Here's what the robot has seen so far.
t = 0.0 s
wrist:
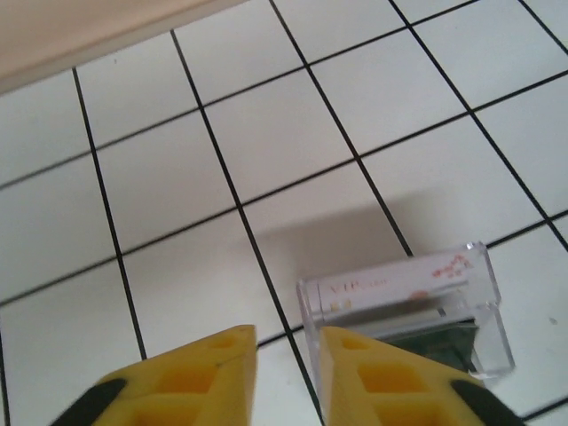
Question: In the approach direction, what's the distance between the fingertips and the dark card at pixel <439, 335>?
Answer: About 0.071 m.

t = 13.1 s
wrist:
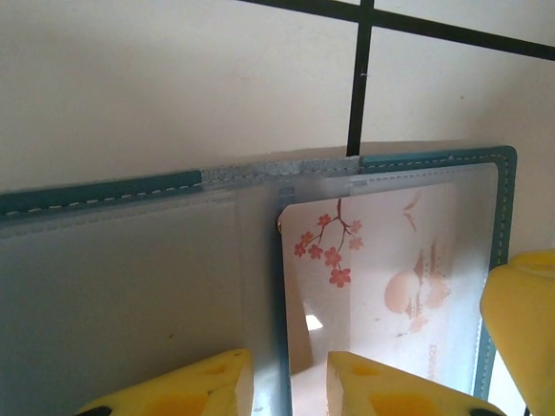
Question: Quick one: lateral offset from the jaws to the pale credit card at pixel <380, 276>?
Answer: It comes to 0.027 m right.

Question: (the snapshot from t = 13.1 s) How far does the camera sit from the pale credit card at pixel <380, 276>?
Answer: About 0.111 m.

